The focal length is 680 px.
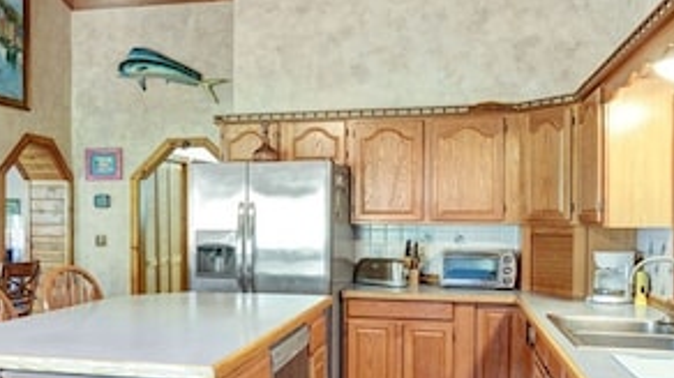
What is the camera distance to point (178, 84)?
6.13 metres

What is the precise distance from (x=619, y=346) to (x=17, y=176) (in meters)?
5.71

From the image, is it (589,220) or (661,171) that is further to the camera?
(589,220)

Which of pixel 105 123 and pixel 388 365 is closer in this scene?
pixel 388 365

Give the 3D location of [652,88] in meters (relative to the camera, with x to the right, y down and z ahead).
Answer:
(1.37, -0.43, 3.20)

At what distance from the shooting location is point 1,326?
7.62ft

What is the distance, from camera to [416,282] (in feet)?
15.6

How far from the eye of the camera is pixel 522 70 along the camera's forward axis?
4.84m

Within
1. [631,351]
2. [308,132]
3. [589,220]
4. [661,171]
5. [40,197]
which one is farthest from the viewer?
[40,197]

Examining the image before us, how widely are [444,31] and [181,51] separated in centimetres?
250

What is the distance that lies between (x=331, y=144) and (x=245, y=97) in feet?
2.62

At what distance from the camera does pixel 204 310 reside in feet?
9.54

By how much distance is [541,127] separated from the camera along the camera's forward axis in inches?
178

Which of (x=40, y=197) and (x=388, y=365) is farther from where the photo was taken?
(x=40, y=197)

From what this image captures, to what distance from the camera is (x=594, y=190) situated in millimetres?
3632

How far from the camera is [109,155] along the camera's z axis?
6.26 metres

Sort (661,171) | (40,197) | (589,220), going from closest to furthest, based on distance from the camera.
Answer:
(661,171)
(589,220)
(40,197)

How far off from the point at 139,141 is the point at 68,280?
302cm

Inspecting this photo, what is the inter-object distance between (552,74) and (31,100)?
13.9ft

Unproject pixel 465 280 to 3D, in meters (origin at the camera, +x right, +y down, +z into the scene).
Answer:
(0.85, 0.63, 4.70)

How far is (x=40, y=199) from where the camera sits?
6.32m

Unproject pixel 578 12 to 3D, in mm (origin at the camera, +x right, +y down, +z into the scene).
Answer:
(1575, -1164, 4794)

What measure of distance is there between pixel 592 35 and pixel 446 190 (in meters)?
1.39
